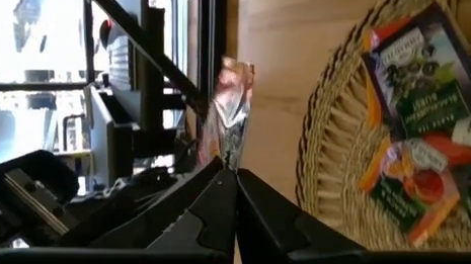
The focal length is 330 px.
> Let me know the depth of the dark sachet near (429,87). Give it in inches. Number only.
8.4
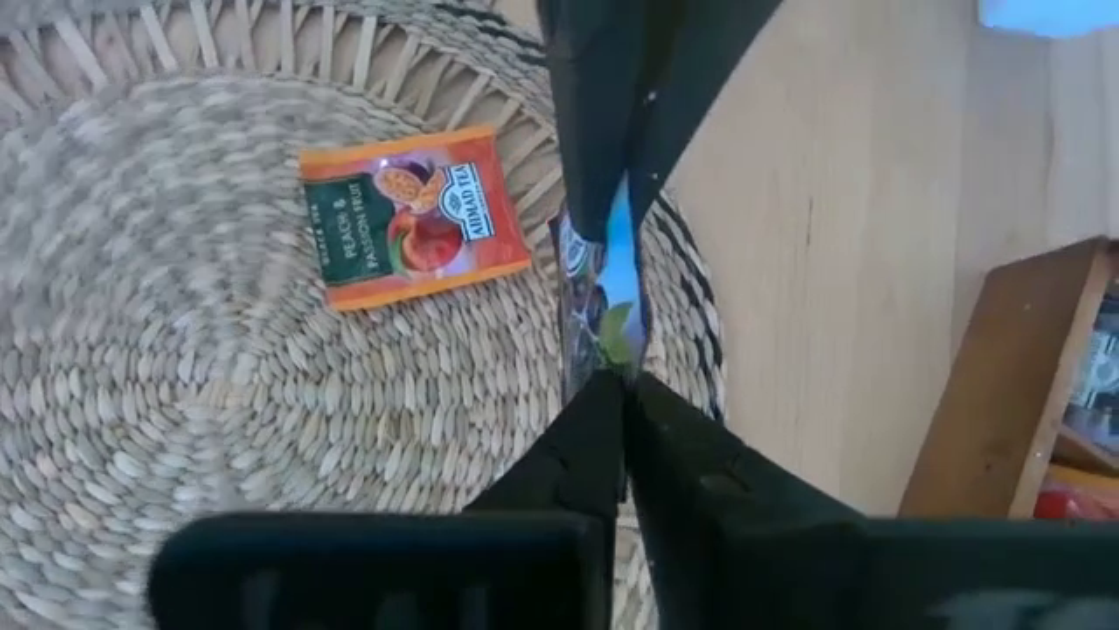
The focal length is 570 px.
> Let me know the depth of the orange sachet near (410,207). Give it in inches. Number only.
8.6
